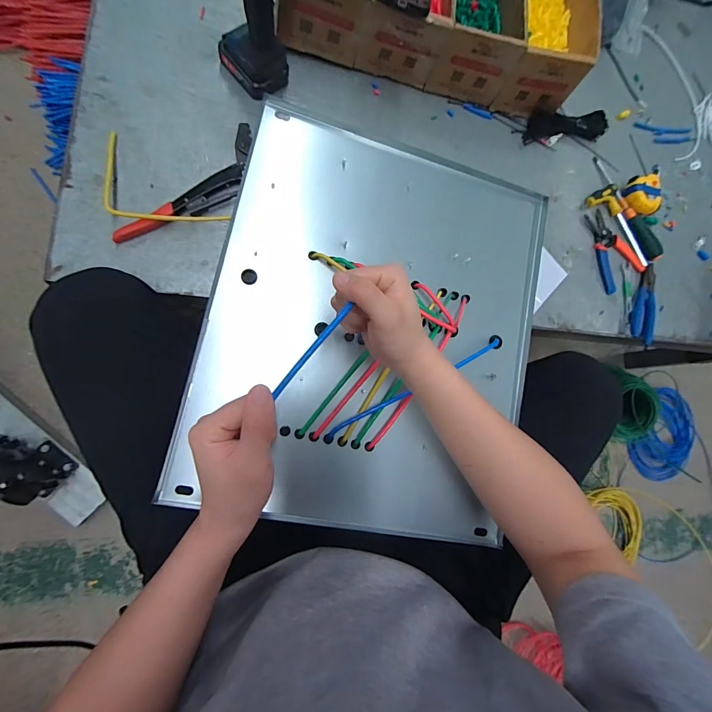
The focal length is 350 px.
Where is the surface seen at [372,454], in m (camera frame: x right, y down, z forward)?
(0.021, 0.125, 0.448)

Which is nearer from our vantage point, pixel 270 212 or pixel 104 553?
pixel 270 212

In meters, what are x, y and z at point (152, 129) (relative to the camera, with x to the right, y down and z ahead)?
(-0.297, -0.330, 0.514)

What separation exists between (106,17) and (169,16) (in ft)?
0.29

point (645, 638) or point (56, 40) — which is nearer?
point (645, 638)

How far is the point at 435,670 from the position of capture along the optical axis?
33.7cm

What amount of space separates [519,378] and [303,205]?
38.1 cm

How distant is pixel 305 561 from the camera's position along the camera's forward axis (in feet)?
1.33

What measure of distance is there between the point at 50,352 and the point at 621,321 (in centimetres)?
87.3

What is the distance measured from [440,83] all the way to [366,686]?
0.81 m

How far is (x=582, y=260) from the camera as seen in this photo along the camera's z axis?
65.5 centimetres

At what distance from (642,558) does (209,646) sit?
4.644ft

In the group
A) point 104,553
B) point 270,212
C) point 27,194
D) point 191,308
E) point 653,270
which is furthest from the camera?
point 27,194

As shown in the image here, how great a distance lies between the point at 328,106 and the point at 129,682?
0.75 m

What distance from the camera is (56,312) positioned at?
1.241ft

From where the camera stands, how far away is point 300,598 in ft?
1.20

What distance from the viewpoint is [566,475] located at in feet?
1.20

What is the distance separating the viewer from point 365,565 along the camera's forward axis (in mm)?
410

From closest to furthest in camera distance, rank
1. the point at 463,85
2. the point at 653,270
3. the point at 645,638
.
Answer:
the point at 645,638
the point at 463,85
the point at 653,270

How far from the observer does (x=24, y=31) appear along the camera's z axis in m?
0.86

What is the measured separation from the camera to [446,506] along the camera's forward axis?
0.47m

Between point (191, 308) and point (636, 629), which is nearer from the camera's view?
point (636, 629)

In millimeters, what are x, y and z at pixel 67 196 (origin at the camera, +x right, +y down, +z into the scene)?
(-385, -213, 471)
